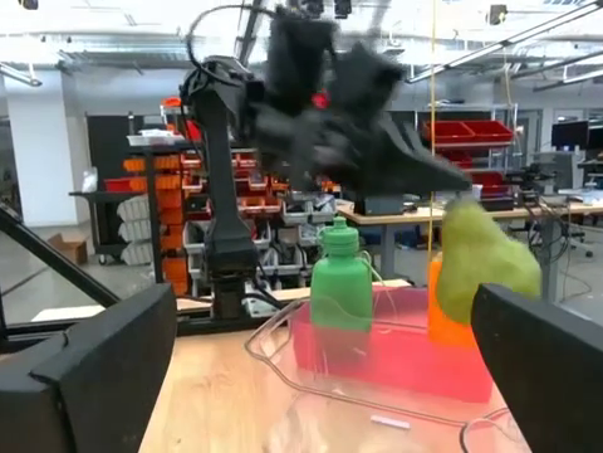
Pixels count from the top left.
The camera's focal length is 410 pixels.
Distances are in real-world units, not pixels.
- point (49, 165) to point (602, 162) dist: 23 feet
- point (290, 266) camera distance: 8 feet
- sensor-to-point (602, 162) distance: 17 feet
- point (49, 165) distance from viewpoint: 16 feet
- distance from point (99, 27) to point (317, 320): 17 feet
